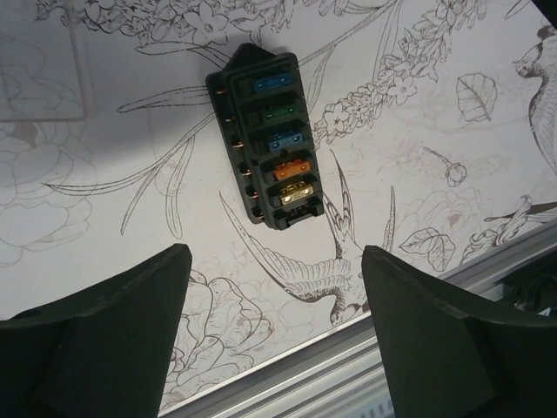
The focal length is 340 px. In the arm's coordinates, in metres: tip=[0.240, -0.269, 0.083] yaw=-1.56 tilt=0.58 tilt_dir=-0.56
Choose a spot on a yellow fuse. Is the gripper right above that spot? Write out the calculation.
Yellow fuse: at (294, 192)
Going straight down, the gripper lands at: (228, 193)
Gap right in the image ≈ 0.032 m
Gap up in the image ≈ 0.008 m
Image right, in the arm's axes = (cos(yaw), sin(yaw)) = (cos(-1.56), sin(-1.56)) = (0.011, -1.000)
Image up, in the arm's axes = (-sin(yaw), cos(yaw)) = (1.000, 0.011)
Move = gap right × image right + gap up × image up = 0.032 × (0.011, -1.000) + 0.008 × (1.000, 0.011) = (0.008, -0.032) m
Target = tip + move = (0.240, -0.269) + (0.008, -0.032) = (0.248, -0.301) m
Distance to move = √(0.008² + (-0.032)²) = 0.033 m
Lined up (within 0.02 m)? 0.033 ≥ 0.02, so no
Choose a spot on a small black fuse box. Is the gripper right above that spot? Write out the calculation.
Small black fuse box: at (256, 95)
Going straight down, the gripper lands at: (228, 193)
Gap right in the image ≈ 0.013 m
Gap up in the image ≈ 0.061 m
Image right, in the arm's axes = (cos(yaw), sin(yaw)) = (cos(-1.56), sin(-1.56)) = (0.011, -1.000)
Image up, in the arm's axes = (-sin(yaw), cos(yaw)) = (1.000, 0.011)
Move = gap right × image right + gap up × image up = 0.013 × (0.011, -1.000) + 0.061 × (1.000, 0.011) = (0.061, -0.012) m
Target = tip + move = (0.240, -0.269) + (0.061, -0.012) = (0.301, -0.281) m
Distance to move = √(0.061² + (-0.012)²) = 0.062 m
Lined up (within 0.02 m)? 0.062 ≥ 0.02, so no
